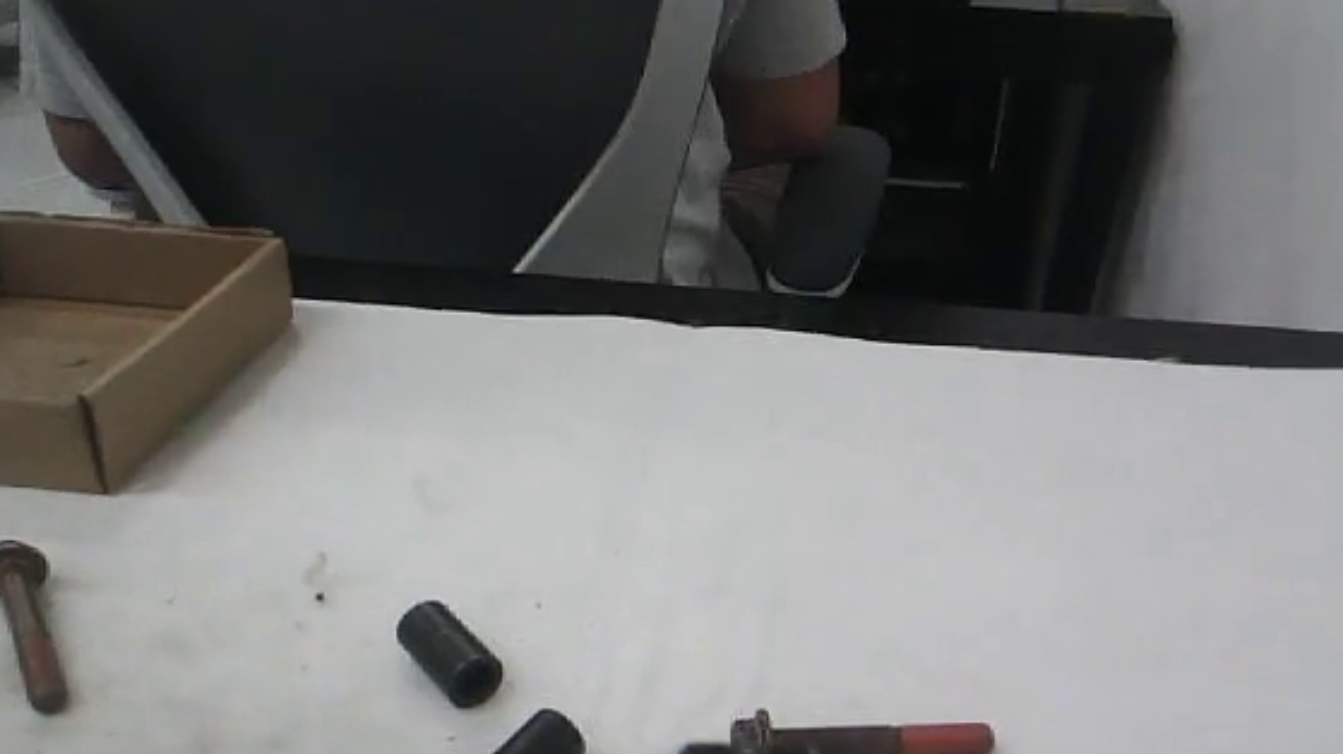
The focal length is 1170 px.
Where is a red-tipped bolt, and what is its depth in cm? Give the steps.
Location: (856, 740)
Edge pixels: (731, 734), (992, 746)
Size in the image = sqrt((992 - 731)^2 + (746 - 734)^2) = 261 px
Actual size: about 7.7 cm
Distance from the camera = focal length * actual size / size in the image = 1170 * 7.7 / 261 = 34.5 cm
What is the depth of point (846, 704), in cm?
36.1
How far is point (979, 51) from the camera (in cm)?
128.0
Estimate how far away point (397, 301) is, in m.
0.574
